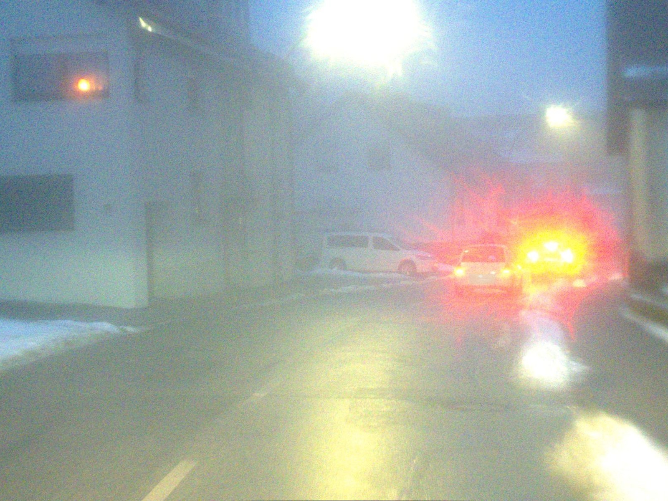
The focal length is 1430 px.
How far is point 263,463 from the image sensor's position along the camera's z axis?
9428mm

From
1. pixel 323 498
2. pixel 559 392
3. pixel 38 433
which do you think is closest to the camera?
pixel 323 498

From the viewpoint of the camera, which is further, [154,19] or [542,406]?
[154,19]

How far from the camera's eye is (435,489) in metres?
8.72

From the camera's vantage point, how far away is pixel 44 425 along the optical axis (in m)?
11.2

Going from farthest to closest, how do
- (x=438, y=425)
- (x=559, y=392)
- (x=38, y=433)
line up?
(x=559, y=392) → (x=438, y=425) → (x=38, y=433)

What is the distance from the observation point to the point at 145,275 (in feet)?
93.4

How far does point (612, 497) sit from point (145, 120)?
2136 centimetres

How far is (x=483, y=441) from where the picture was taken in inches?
421

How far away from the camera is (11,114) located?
28.8 metres

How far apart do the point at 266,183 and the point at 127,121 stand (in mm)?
12456

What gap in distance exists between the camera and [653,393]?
13146 mm

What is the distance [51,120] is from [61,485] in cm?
2101

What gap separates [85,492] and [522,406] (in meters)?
5.96

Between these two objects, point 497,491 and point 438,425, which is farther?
point 438,425

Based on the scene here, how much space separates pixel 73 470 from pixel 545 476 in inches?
119

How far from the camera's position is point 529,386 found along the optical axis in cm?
1449

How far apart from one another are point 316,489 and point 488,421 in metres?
3.68

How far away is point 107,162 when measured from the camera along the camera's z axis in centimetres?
2848

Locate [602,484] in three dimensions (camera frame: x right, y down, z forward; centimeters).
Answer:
(160, 138, 849)

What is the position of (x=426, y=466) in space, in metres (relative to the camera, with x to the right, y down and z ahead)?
(0.61, 1.43, 9.49)

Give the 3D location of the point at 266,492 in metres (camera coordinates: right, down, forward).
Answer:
(-0.40, 1.41, 8.39)

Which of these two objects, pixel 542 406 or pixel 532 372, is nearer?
pixel 542 406
